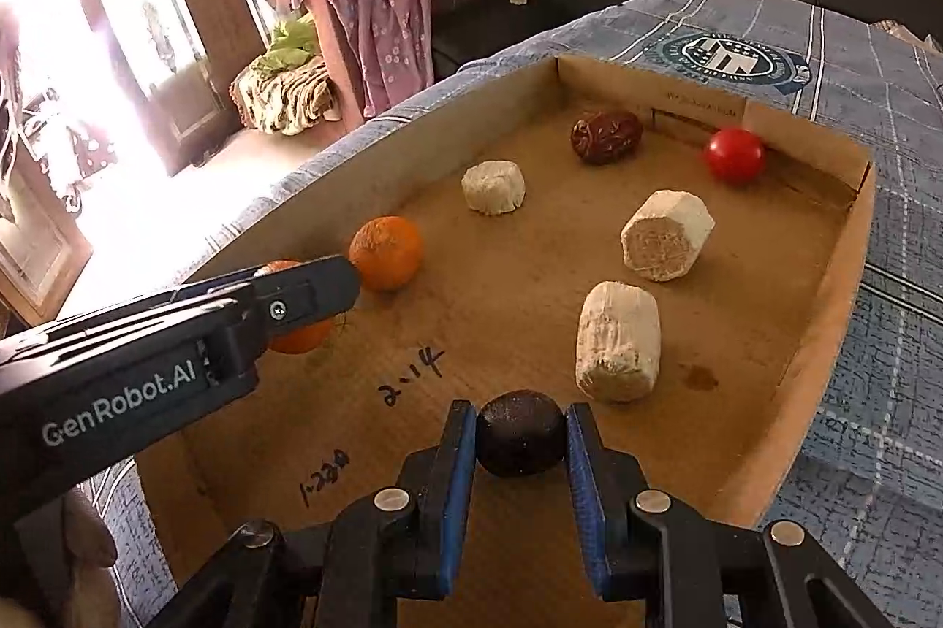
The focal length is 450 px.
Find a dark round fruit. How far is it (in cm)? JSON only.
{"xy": [520, 426], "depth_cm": 11.9}
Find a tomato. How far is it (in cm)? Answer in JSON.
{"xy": [735, 155], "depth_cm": 19.2}
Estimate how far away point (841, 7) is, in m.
0.756
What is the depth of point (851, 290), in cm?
11.2
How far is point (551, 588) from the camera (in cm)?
10.5
